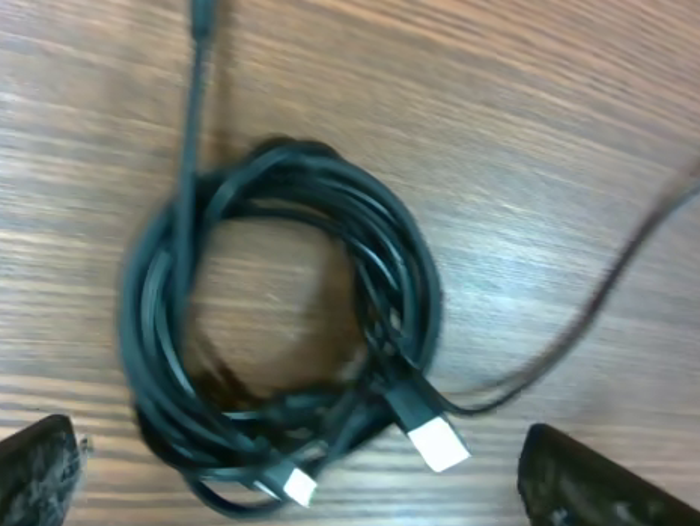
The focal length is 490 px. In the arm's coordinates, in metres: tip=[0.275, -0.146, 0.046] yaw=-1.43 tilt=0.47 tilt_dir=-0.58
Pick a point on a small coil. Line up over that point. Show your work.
Small coil: pixel (157, 287)
Spot straight below the gripper: (239, 360)
Offset right in the picture ≈ -0.025 m
Offset up in the picture ≈ 0.025 m
Picture right, in the arm's axes = (cos(yaw), sin(yaw)) = (cos(-1.43), sin(-1.43)) = (0.140, -0.990)
Picture up, in the arm's axes = (-sin(yaw), cos(yaw)) = (0.990, 0.140)
Move = offset right × picture right + offset up × picture up = -0.025 × (0.140, -0.990) + 0.025 × (0.990, 0.140) = (0.021, 0.028) m
New position = tip + move = (0.275, -0.146) + (0.021, 0.028) = (0.296, -0.118) m
Distance to move = √(0.021² + 0.028²) = 0.035 m
Lined up before the move (within 0.02 m)? 0.035 ≥ 0.02, so no
